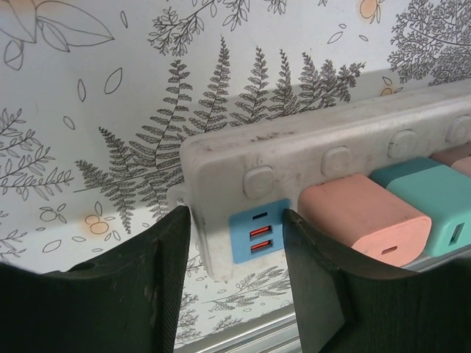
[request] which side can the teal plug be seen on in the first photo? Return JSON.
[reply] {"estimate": "right"}
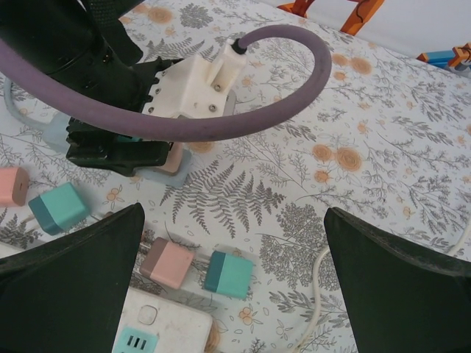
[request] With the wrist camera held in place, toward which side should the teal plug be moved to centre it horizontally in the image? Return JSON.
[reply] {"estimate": "right"}
